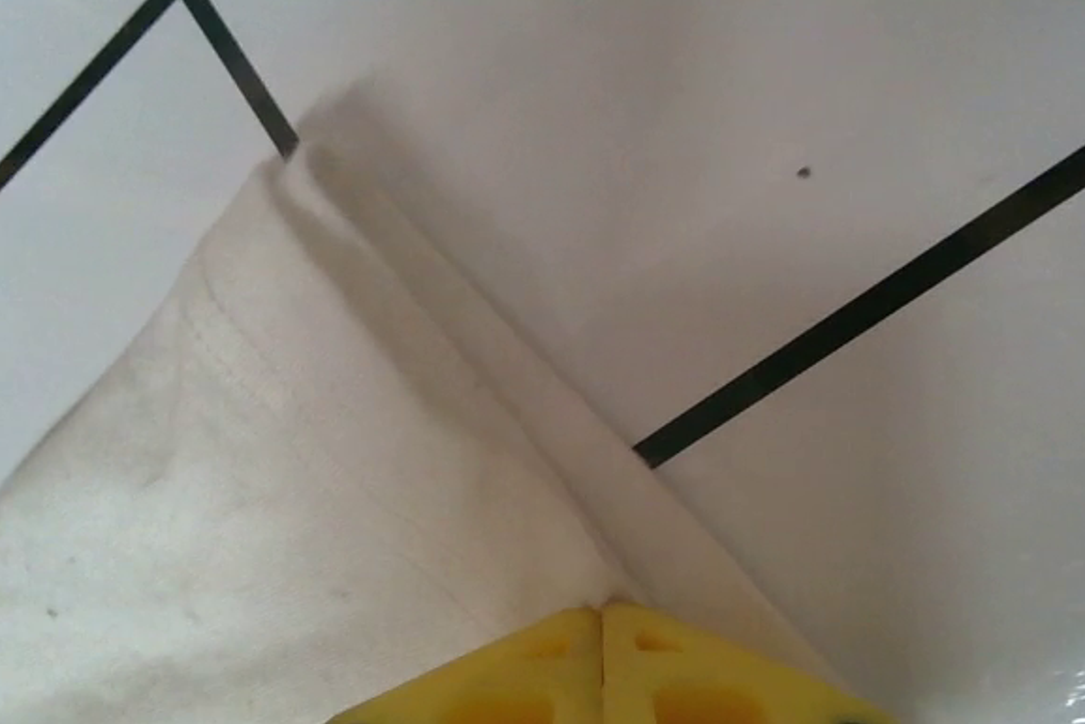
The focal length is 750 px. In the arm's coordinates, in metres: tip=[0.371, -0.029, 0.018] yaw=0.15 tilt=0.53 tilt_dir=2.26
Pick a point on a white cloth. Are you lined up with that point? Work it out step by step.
White cloth: pixel (328, 484)
Spot straight below the gripper: (617, 626)
Gap right in the image ≈ -0.041 m
Gap up in the image ≈ 0.019 m
Image right, in the arm's axes = (cos(yaw), sin(yaw)) = (cos(0.15), sin(0.15)) = (0.989, 0.149)
Image up, in the arm's axes = (-sin(yaw), cos(yaw)) = (-0.149, 0.989)
Move = gap right · image right + gap up · image up = -0.041 · (0.989, 0.149) + 0.019 · (-0.149, 0.989) = (-0.043, 0.013) m
New position = tip + move = (0.371, -0.029) + (-0.043, 0.013) = (0.328, -0.016) m
Length of the move = √((-0.043)² + 0.013²) = 0.045 m
Lined up (within 0.02 m)? 0.045 ≥ 0.02, so no
